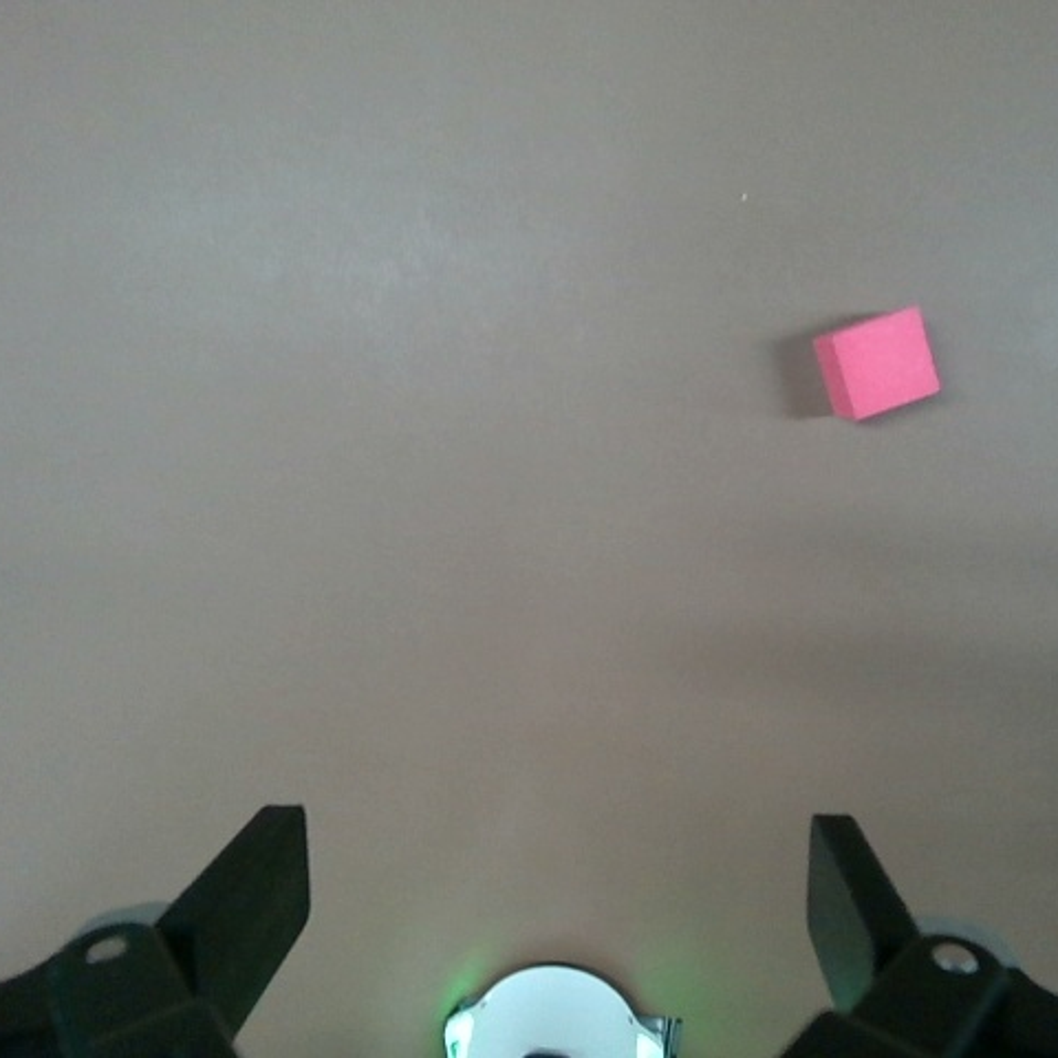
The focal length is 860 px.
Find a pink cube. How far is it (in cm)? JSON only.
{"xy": [878, 364], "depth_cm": 57.1}
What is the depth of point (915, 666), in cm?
67.0
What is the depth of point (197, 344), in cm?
63.3
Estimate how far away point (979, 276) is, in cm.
61.1
